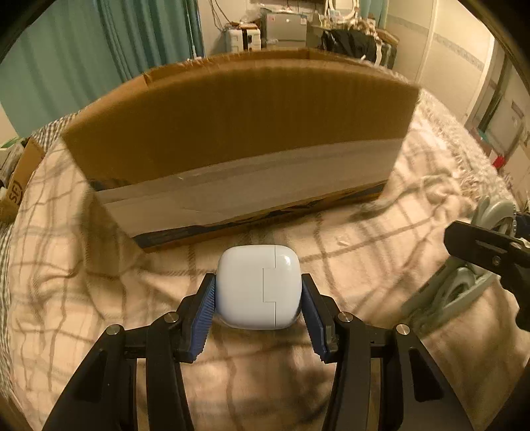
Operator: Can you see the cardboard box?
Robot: yep
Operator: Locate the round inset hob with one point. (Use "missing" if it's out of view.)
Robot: missing
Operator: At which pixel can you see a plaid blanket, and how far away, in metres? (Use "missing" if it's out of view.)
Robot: (83, 265), 0.142 m
